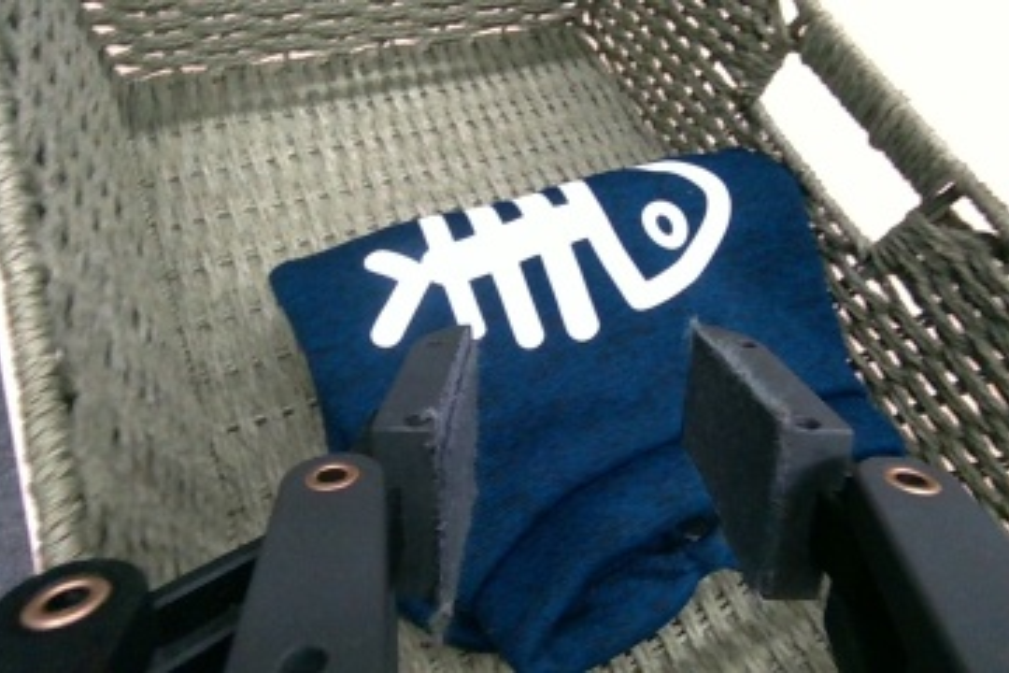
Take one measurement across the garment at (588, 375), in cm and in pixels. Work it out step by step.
Actual span ≈ 15.3 cm
Endpoints: (519, 201), (680, 607)
Span in the image = √((680 - 519)² + (607 - 201)²) = 437 px
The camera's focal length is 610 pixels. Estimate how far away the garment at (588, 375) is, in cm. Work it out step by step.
Depth = focal length × actual span / span in the image = 610 × 15.3 / 437 = 21.4 cm
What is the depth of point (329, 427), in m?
0.194
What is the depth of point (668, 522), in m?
0.191
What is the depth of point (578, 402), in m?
0.209
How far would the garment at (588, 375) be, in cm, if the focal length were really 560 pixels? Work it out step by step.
Depth = focal length × actual span / span in the image = 560 × 15.3 / 437 = 19.6 cm
